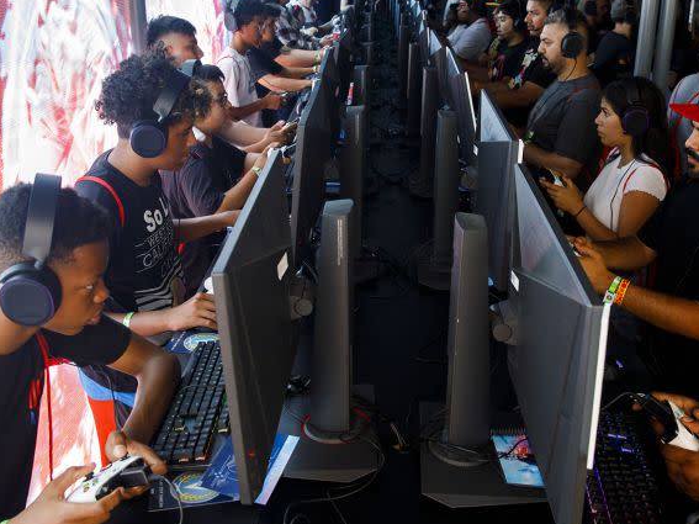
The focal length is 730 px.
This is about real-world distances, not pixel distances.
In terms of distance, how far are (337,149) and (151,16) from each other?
1.51 metres

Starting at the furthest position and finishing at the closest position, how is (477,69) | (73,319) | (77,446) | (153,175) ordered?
(477,69), (77,446), (153,175), (73,319)

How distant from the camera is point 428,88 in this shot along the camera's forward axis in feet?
12.7

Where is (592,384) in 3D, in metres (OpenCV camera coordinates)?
(0.36, 0.18, 1.06)

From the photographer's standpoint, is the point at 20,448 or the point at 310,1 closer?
the point at 20,448

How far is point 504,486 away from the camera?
5.05 feet

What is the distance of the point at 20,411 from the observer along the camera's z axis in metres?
1.57

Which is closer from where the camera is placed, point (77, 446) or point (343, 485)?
point (343, 485)

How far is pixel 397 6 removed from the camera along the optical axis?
10.4m

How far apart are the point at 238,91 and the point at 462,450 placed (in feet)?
10.9

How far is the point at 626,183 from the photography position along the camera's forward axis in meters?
2.56

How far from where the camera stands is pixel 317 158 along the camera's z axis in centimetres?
233

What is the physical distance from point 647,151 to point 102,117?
74.7 inches

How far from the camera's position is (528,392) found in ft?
4.71

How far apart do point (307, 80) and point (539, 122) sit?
2.24 meters

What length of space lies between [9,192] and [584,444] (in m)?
1.16

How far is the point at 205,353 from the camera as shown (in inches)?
80.4

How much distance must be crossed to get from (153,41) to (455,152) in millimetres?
1744

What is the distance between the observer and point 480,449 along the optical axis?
164 centimetres

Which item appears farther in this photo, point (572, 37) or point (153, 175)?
point (572, 37)

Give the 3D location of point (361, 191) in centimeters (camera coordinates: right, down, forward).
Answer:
(5, -26, 270)

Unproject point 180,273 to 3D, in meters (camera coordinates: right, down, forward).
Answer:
(-0.57, 0.04, 2.50)

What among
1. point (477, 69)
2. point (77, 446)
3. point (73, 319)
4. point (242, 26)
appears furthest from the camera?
point (477, 69)
